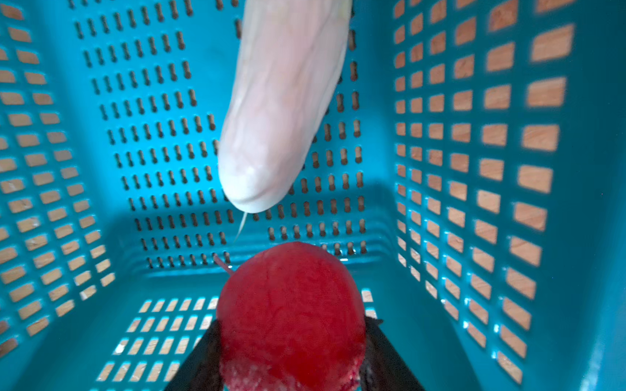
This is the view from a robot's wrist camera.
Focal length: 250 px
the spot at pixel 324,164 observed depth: 15.8 cm
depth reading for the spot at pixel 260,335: 7.8 cm
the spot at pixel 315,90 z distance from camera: 10.9 cm
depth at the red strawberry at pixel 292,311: 8.1 cm
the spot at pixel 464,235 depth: 11.2 cm
